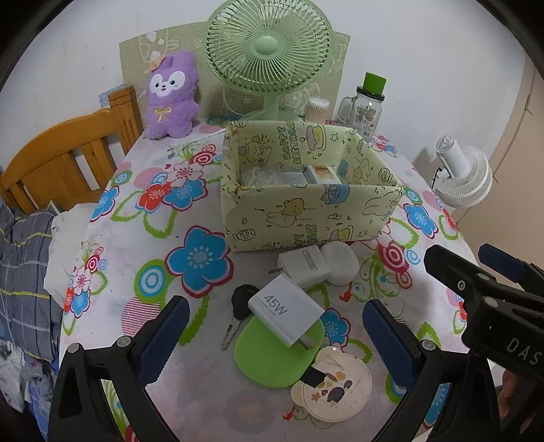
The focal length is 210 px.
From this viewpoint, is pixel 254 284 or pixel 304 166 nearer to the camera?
pixel 254 284

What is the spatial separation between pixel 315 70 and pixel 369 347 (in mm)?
422

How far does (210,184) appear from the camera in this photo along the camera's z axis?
32.3 centimetres

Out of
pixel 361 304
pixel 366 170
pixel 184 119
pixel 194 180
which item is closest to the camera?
pixel 361 304

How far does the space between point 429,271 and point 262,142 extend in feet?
0.897

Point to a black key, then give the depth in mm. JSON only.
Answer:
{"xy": [241, 301], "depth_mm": 212}

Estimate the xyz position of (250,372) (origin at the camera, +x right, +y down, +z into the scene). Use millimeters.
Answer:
(-23, 126, 167)

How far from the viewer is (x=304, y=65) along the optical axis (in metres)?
0.257

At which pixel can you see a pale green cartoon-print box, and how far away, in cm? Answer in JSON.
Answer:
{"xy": [306, 218], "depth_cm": 21.2}

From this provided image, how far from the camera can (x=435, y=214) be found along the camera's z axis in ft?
1.114

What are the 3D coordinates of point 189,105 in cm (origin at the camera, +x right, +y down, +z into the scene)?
(-19.6, -30.6, 38.3)

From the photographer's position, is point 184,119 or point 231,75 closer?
point 231,75

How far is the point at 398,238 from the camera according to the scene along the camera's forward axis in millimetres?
288

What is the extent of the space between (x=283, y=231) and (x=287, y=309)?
0.278 feet

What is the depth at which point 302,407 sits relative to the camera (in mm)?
149

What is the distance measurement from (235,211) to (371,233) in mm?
181

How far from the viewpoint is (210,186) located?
1.049 ft

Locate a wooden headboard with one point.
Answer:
[68,160]

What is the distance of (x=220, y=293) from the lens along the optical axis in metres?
0.219

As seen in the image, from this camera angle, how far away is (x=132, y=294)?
7.96 inches

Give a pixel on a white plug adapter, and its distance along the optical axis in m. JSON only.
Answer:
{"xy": [304, 265], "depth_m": 0.222}

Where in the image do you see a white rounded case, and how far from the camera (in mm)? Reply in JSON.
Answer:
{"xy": [342, 264], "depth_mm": 233}

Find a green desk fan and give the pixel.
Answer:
(270, 48)
